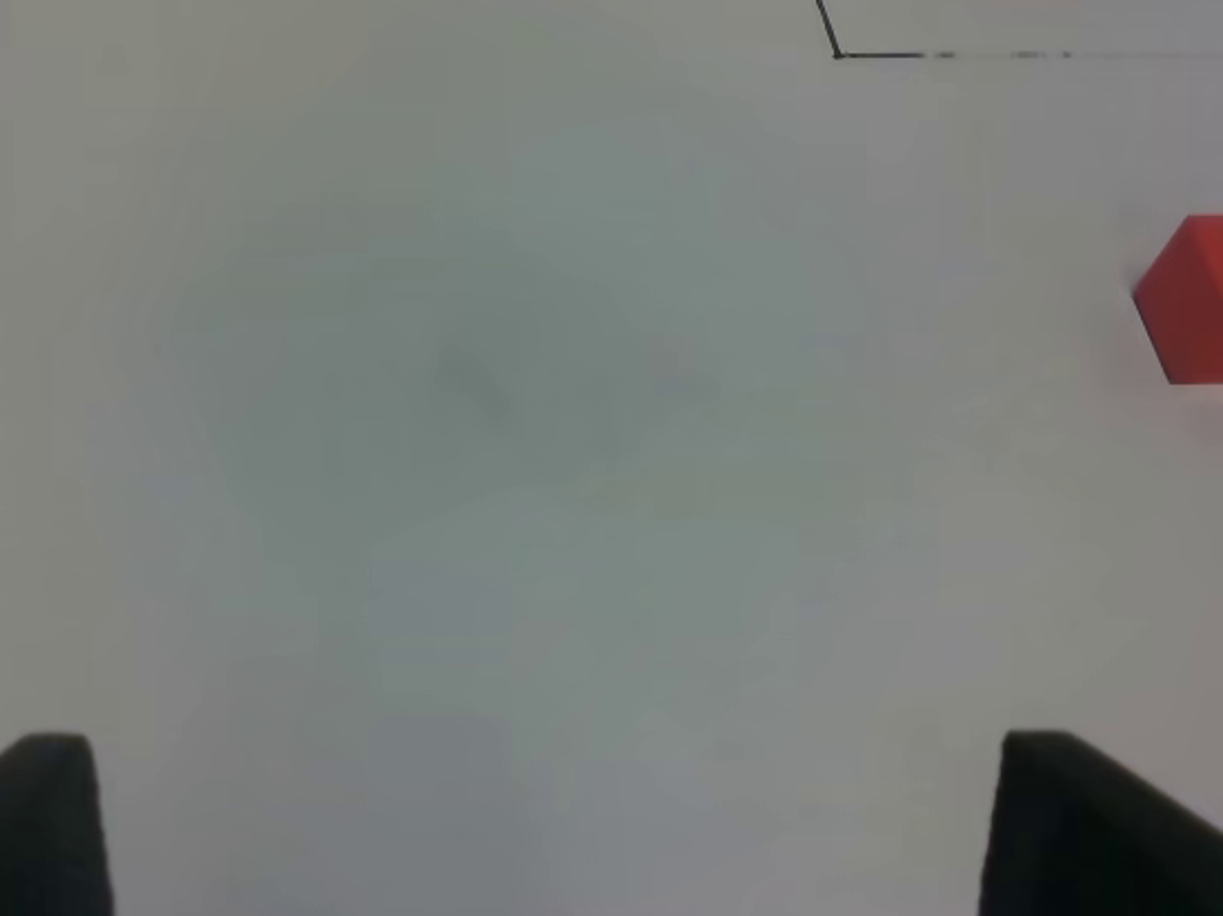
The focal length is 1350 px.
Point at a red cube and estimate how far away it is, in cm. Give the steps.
Position in the image: (1181, 290)
Endpoints: (1178, 230), (1178, 383)
Size in pixels = 383 - 230 = 153 px
Actual size ~ 5.0 cm
Depth = focal length * actual size / size in pixels = 1350 * 5.0 / 153 = 44.1 cm
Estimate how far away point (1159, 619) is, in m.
0.394
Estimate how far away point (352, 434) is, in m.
0.413
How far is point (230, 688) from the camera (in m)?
0.365
